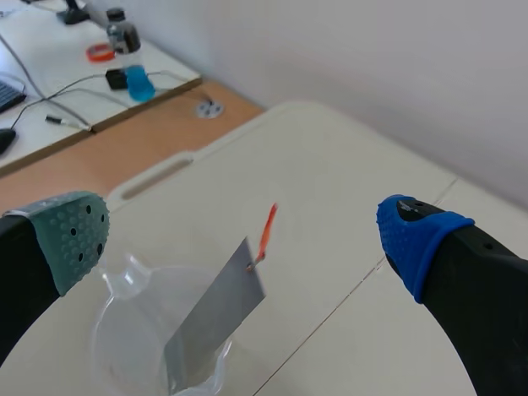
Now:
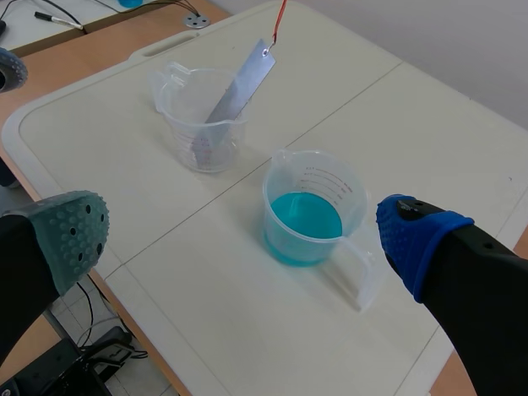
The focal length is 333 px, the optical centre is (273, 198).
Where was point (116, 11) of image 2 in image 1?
[126, 107]
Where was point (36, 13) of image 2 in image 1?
[47, 117]
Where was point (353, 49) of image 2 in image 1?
[389, 164]
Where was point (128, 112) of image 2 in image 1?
[89, 294]
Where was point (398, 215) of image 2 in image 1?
on the gripper
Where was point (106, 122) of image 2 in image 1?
[57, 312]
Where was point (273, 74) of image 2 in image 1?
[283, 215]
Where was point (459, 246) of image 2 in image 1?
on the gripper
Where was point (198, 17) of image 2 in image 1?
[212, 105]
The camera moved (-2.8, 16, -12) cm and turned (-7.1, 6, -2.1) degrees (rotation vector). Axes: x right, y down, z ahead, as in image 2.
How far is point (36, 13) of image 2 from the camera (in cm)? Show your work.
Same point in image 1: (47, 117)
Lens distortion: small
Without the rotation = (47, 117) rotated by (7.1, -6, 2.1) degrees = (-15, 52)
Parallax in x = -15 - 36 = -51 px
Pixels from centre = -15 - 273 = -288 px
Depth = (focal length × move right - pixels from centre × move ahead) / parallax = (333 × (-2.8) - (-288) × (-12)) / (-51) = (-932.4 - 3456) / (-51) = -4388.4 / (-51) = 86.0 cm
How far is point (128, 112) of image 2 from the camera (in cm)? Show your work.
Same point in image 1: (89, 294)
Lens distortion: small
Without the rotation = (89, 294) rotated by (7.1, -6, 2.1) degrees = (44, 248)
Parallax in y = 248 - 112 = 136 px
Pixels from centre = 248 - 198 = 50 px
Depth = (focal length × move down - pixels from centre × move ahead) / parallax = (333 × 16 - 50 × (-12)) / 136 = (5328 - (-600)) / 136 = 5928 / 136 = 43.6 cm
